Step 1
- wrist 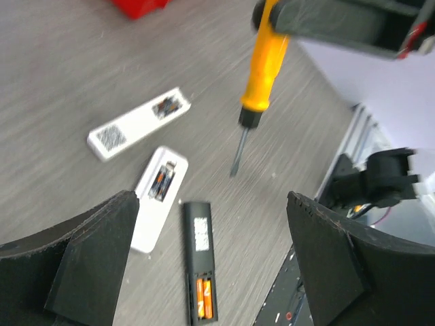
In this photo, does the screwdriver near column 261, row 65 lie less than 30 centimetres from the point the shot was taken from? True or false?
True
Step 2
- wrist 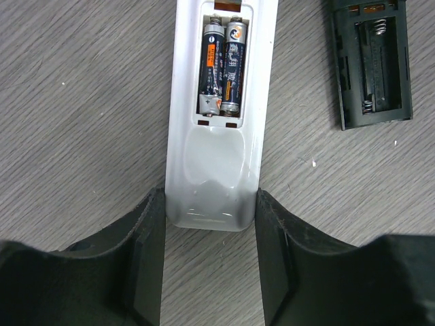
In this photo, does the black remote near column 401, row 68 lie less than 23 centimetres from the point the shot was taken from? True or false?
True
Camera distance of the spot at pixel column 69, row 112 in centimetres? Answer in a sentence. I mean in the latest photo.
Its depth is about 14.5 centimetres.
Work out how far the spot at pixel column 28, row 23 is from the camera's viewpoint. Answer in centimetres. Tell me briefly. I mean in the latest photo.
13.9 centimetres.
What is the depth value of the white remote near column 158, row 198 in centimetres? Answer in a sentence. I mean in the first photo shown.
I'd say 32.5 centimetres.
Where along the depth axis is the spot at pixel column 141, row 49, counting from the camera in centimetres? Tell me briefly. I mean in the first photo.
Roughly 40.3 centimetres from the viewpoint.
